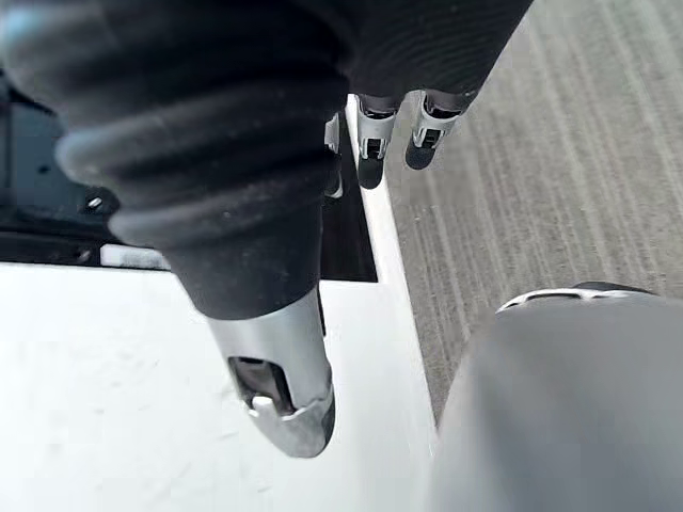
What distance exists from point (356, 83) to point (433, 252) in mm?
623

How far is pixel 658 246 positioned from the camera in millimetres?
473

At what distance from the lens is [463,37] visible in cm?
7.6

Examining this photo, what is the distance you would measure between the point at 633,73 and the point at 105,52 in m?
0.76

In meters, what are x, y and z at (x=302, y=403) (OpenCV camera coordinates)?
(-0.007, 0.029, 0.070)

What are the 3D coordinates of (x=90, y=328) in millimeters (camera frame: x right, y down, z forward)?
(-180, 44, 238)

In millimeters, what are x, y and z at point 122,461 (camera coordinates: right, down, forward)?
(-154, 140, 234)

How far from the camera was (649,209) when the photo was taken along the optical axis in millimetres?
485

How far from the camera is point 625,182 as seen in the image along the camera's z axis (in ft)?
1.66

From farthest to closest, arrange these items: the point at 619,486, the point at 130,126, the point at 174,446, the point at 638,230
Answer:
the point at 638,230, the point at 174,446, the point at 619,486, the point at 130,126

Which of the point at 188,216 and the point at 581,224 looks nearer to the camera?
the point at 188,216

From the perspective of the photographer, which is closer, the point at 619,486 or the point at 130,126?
the point at 130,126

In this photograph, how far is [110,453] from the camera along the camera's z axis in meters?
0.23

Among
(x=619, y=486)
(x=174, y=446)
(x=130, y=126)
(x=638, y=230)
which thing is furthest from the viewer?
(x=638, y=230)

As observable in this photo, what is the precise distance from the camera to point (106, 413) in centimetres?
23.3

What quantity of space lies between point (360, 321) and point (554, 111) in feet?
1.67

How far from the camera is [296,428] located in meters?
0.07

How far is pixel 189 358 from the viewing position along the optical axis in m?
0.30

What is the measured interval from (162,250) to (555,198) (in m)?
0.66

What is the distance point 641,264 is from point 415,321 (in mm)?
364

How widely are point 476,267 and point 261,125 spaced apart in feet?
2.07

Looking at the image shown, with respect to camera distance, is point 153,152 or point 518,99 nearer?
point 153,152

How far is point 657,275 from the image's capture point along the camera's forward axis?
469mm
